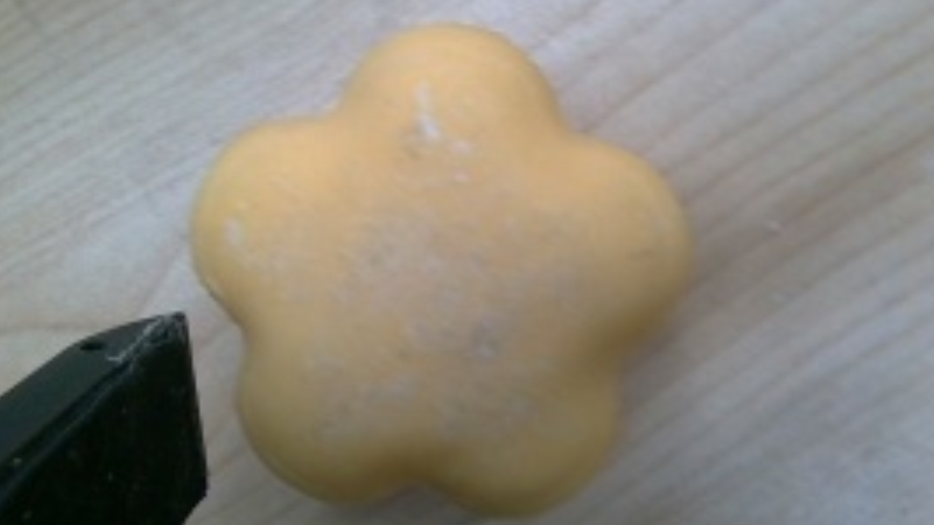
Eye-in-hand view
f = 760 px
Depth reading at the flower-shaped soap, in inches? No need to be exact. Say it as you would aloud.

four inches

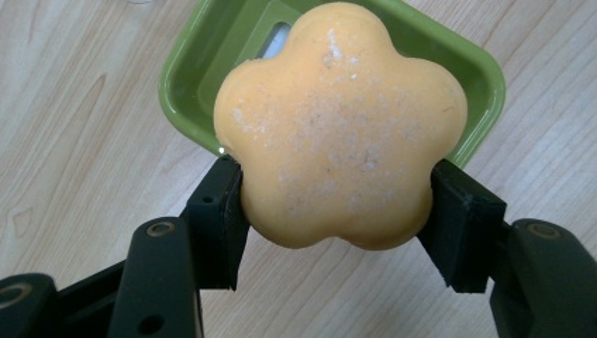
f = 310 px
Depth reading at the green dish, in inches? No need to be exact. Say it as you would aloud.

six inches

